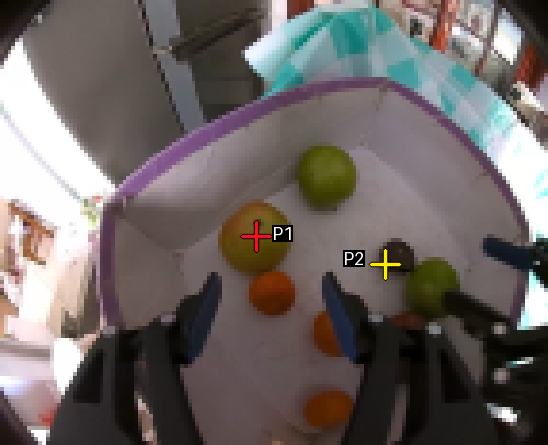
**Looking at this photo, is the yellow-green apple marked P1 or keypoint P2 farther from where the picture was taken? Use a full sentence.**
Between the yellow-green apple marked P1 and keypoint P2, the greater distance from the camera belongs to keypoint P2.

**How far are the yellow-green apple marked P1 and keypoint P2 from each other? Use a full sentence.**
The estimated distance from keypoint P2 to the yellow-green apple marked P1 is 12.7 cm.

